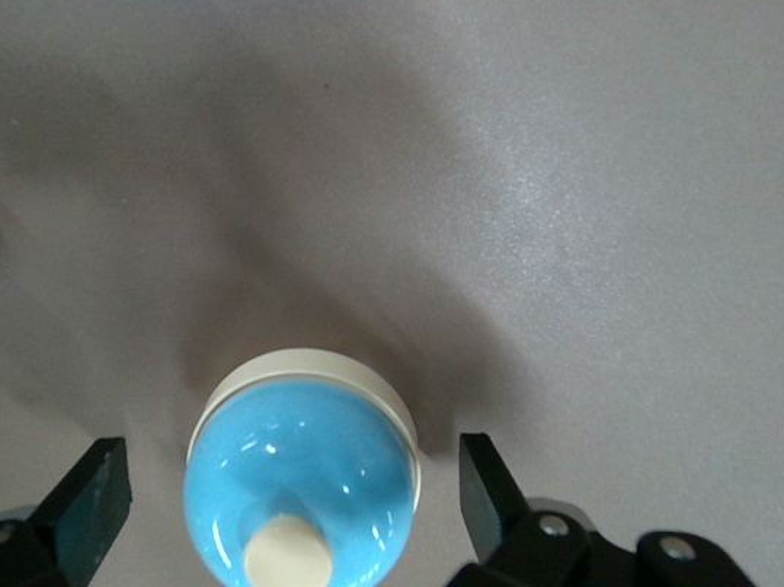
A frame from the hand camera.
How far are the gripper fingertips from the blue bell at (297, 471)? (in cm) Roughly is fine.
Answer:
Roughly 4 cm.
